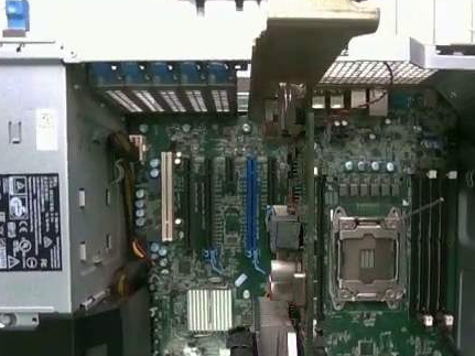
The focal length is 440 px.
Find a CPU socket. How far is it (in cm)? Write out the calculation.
Location: (366, 273)
Edge pixels: (367, 217), (367, 301)
Apparent span = 301 - 217 = 84 px
Actual span: about 8.4 cm
Depth = focal length * actual span / apparent span = 440 * 8.4 / 84 = 44.0 cm
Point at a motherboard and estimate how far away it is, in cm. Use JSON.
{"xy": [219, 196], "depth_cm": 42.9}
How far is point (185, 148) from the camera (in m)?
0.426
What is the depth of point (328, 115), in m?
0.423
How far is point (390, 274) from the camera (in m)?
0.434
